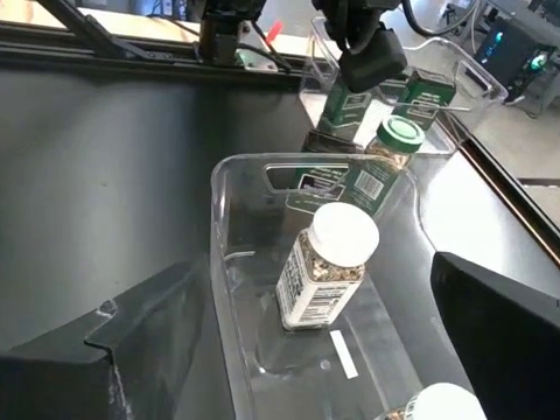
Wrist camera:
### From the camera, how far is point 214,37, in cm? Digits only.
51.6

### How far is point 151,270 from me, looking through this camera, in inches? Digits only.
12.6

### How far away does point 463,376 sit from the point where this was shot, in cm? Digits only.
31.6

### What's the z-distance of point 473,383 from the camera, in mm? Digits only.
87

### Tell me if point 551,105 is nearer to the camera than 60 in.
no

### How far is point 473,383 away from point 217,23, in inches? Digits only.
20.6

